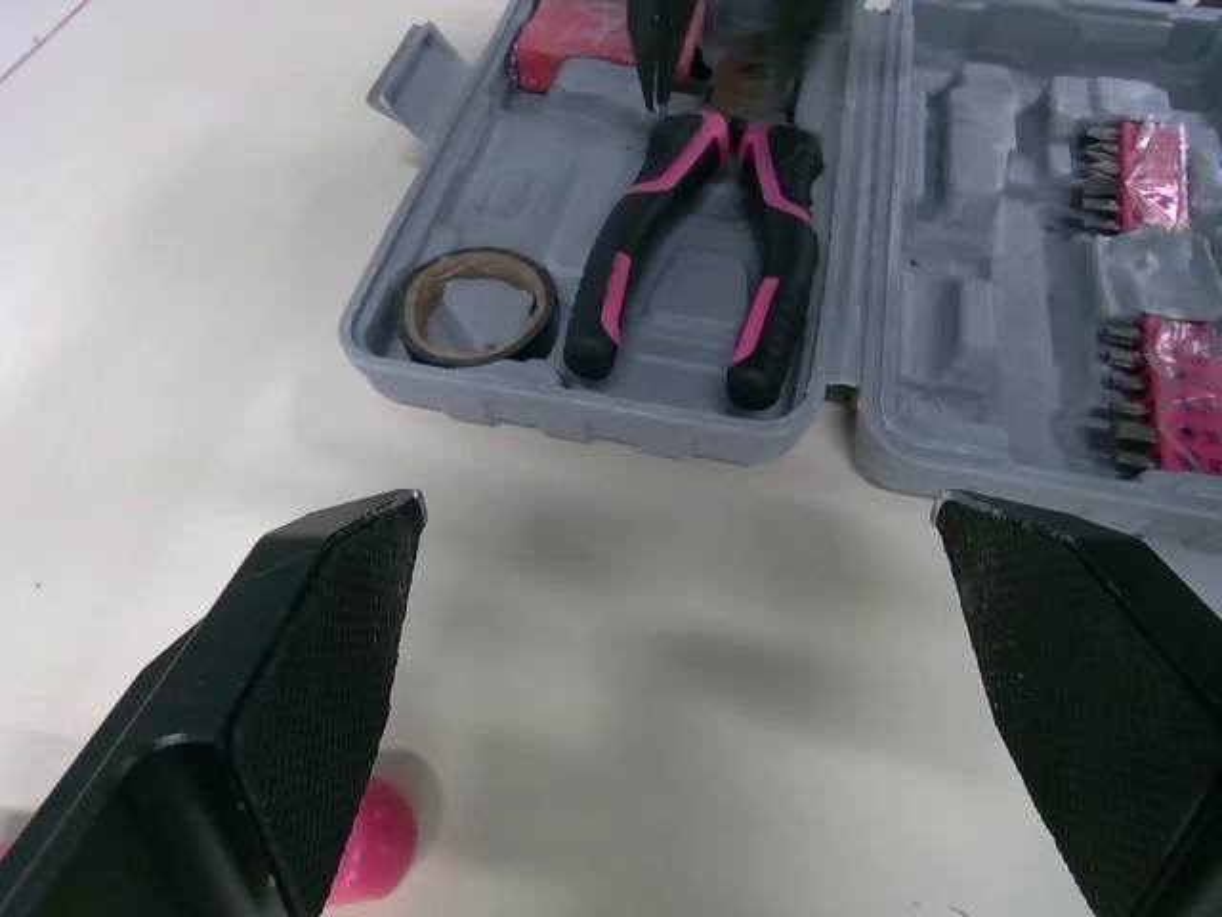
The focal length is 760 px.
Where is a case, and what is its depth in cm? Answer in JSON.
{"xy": [961, 306], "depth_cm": 20.2}
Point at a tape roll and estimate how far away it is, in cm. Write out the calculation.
Pixel: (417, 295)
Edge pixels: (397, 317), (556, 296)
Size in pixels = sqrt((556 - 397)**2 + (317 - 296)**2) = 160 px
Physical size ~ 4.3 cm
Distance = focal length * physical size / size in pixels = 760 * 4.3 / 160 = 20.4 cm
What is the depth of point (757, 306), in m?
0.184
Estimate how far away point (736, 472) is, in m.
0.185
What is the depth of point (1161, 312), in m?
0.188
